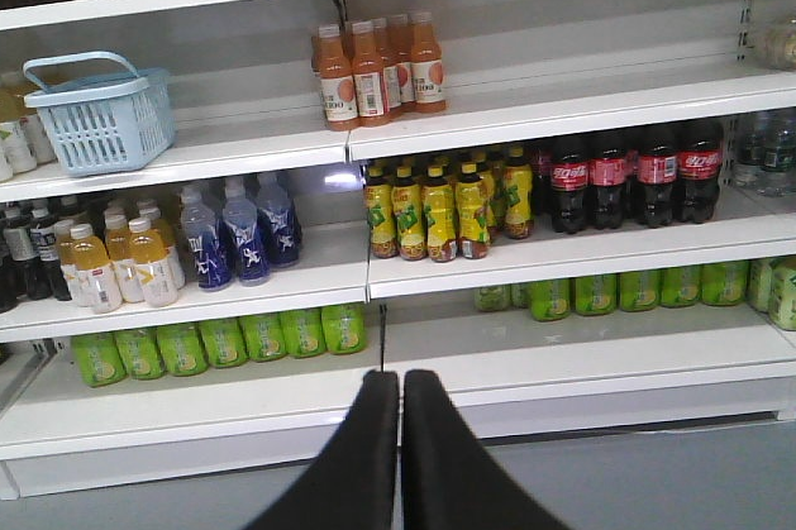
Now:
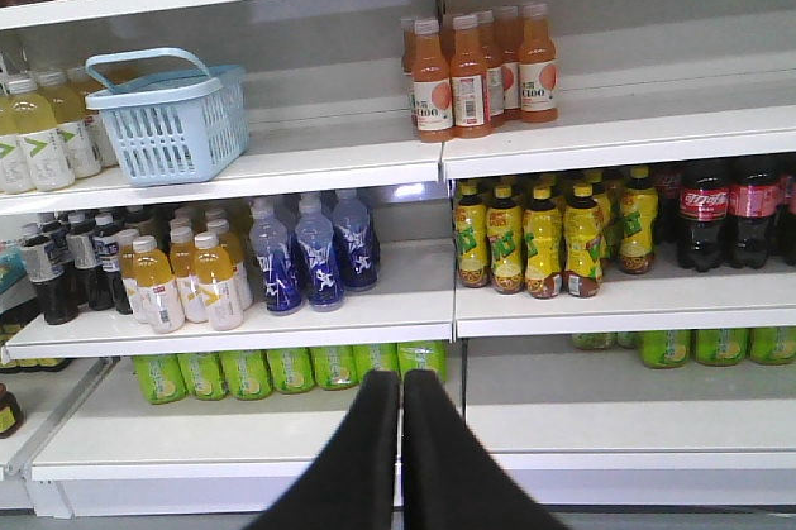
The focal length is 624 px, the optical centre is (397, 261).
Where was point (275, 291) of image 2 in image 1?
[206, 269]
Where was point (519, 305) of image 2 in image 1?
[423, 268]
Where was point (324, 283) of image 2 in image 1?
[251, 260]
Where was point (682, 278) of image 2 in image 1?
[557, 240]
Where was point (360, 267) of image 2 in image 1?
[283, 246]
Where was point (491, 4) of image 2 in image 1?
[384, 12]
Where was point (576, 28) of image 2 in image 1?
[459, 32]
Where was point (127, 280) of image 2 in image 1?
[65, 266]
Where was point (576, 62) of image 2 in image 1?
[459, 63]
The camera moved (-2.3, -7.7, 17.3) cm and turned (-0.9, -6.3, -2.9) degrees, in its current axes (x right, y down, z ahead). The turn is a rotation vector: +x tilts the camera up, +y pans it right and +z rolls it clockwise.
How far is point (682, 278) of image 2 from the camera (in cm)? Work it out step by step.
In image 1: (557, 240)
Lens distortion: small
Corrected for the turn = (557, 240) rotated by (0.9, 6.3, 2.9) degrees = (634, 239)
Parallax in x = 634 − 682 = -48 px
Pixels from centre = 634 − 397 = 237 px
Depth = (focal length × move right − pixels from centre × move ahead) / parallax = (624 × (-2.3) − 237 × 17.3) / (-48) = (-1435.2 − 4100.1) / (-48) = -5535.3 / (-48) = 115.3 cm
